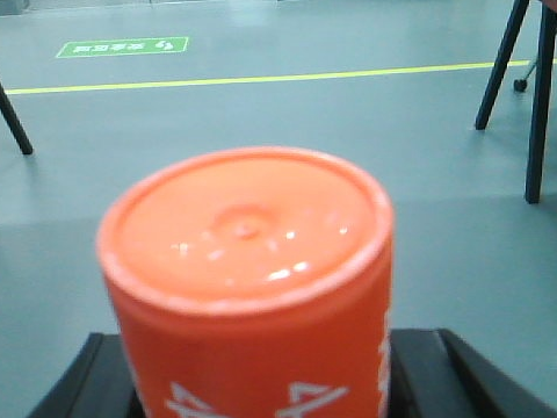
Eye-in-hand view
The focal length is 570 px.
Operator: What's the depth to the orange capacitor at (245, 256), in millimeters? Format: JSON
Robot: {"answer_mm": 79}
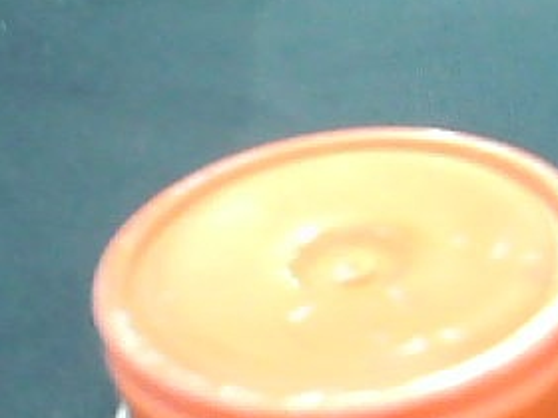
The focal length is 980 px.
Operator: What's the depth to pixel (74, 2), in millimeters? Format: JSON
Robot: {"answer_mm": 901}
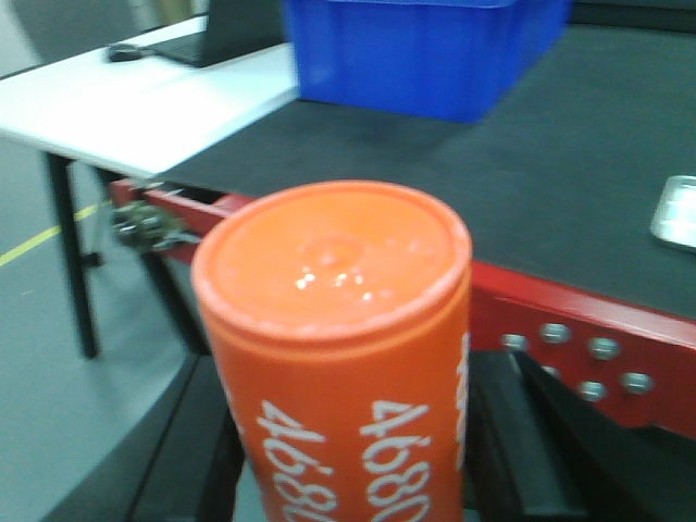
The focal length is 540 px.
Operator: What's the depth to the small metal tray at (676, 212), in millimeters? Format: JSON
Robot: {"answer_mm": 565}
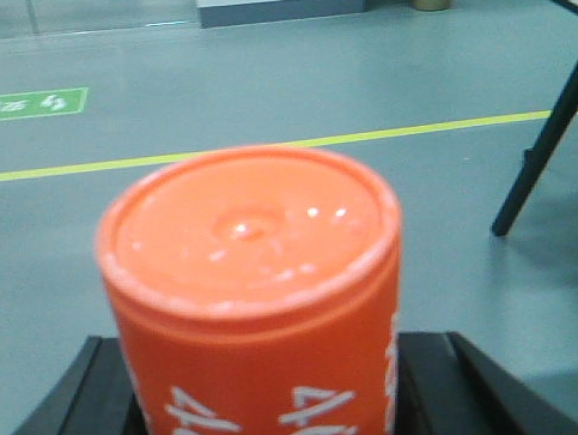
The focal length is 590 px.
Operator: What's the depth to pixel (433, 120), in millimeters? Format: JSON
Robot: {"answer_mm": 2326}
